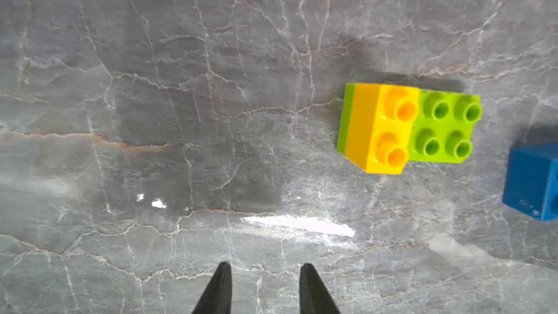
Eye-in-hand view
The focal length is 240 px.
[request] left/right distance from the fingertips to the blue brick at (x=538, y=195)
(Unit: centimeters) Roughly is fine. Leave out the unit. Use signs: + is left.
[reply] -14
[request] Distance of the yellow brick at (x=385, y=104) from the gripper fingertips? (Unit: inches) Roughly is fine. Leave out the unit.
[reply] 3
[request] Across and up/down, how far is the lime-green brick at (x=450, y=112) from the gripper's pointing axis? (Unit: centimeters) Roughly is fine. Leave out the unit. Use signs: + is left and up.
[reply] [-8, 5]
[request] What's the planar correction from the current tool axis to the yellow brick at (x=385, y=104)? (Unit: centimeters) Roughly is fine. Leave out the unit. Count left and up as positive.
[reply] [-5, 6]
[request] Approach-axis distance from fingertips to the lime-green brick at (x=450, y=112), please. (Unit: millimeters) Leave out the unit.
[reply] 38
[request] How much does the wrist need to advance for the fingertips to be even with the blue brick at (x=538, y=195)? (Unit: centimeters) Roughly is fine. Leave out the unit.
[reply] 3
